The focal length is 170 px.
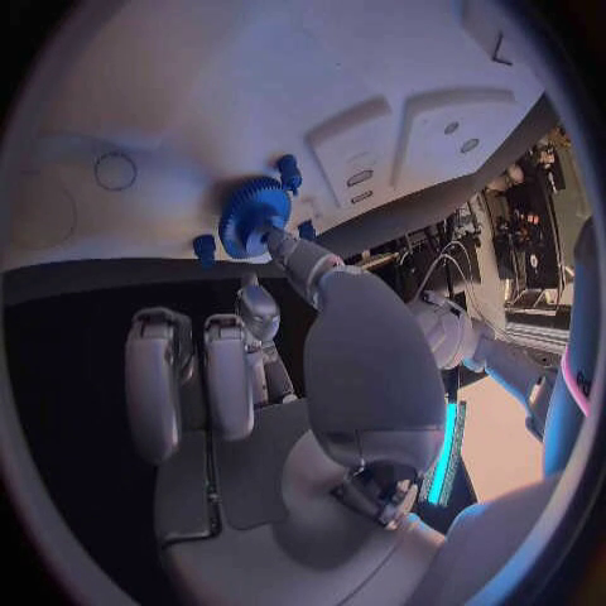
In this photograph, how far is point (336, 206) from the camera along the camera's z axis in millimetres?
185

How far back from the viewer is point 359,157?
10.1 centimetres

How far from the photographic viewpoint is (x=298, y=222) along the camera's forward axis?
198 mm

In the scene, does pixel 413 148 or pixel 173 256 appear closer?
pixel 413 148

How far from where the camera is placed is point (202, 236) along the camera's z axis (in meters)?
0.140

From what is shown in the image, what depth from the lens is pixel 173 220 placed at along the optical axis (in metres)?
0.103

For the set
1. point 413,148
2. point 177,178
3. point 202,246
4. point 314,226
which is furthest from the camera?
point 314,226

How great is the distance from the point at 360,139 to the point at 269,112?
0.192ft

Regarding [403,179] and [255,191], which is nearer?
[255,191]

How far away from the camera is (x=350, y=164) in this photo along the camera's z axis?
0.107m

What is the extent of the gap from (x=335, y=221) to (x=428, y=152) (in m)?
0.144

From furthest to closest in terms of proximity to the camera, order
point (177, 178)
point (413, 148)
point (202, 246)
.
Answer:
1. point (202, 246)
2. point (413, 148)
3. point (177, 178)

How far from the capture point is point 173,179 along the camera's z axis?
0.072 metres

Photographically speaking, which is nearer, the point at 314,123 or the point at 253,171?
the point at 314,123

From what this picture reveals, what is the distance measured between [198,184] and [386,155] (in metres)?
0.140

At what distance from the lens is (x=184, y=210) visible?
10.0 cm

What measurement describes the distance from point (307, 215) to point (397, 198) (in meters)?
0.136

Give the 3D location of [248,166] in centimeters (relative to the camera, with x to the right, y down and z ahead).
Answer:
(-3.2, -6.9, 9.2)

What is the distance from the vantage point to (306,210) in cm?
17.5

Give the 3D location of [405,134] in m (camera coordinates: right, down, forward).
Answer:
(0.077, -0.096, 0.083)

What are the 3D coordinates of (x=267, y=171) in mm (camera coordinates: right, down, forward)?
(-21, -72, 102)

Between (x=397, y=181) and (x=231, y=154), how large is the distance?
0.163 m
